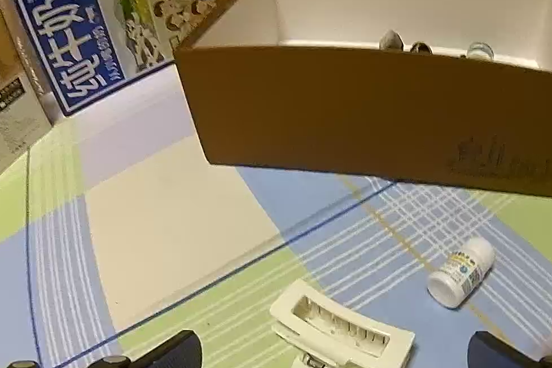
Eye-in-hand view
Operator: Which of the box located at 319,99 or the small white bottle located at 463,270 would leave more free room in a box after being packed? Answer in JSON.
Robot: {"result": "the small white bottle"}
Operator: If I push the small white bottle located at 463,270 from its right side, will it move away from the centre or toward the centre of the photo? Answer in JSON.
Robot: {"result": "toward the centre"}
Operator: Would making a life-size cutout of the box located at 319,99 as large as the small white bottle located at 463,270 really is require scaling it down? Answer in JSON.
Robot: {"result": "yes"}
